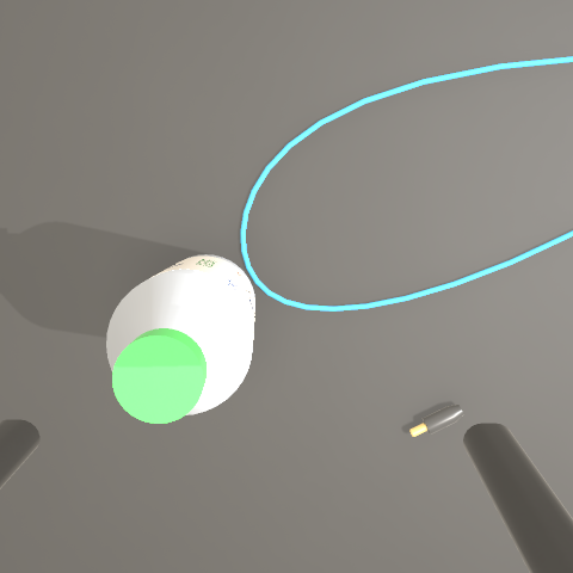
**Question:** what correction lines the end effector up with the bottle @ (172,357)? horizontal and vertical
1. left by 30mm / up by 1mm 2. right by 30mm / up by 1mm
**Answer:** 1.

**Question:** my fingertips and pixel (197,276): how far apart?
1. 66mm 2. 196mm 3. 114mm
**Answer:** 3.

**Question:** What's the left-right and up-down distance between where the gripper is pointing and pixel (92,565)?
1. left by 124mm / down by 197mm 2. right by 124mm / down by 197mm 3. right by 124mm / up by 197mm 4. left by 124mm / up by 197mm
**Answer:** 1.

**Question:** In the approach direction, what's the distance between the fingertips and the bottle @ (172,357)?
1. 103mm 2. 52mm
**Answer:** 2.

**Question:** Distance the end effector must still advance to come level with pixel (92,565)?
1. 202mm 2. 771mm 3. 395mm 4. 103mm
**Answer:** 1.

